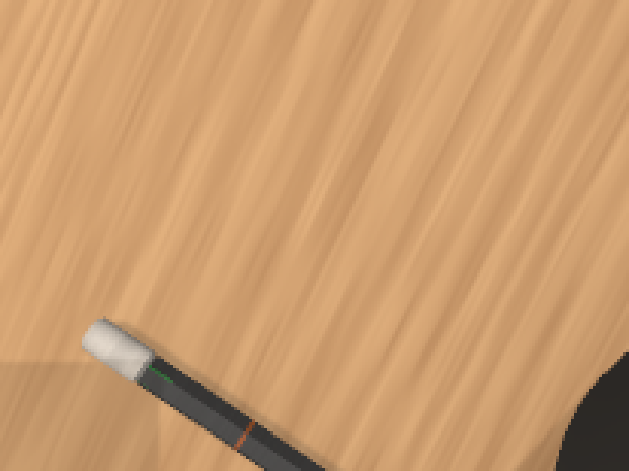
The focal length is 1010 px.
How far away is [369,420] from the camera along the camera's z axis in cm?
21.8

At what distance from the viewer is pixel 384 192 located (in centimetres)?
21.1

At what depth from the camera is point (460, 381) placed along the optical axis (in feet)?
0.703

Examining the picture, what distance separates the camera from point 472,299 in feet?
0.695
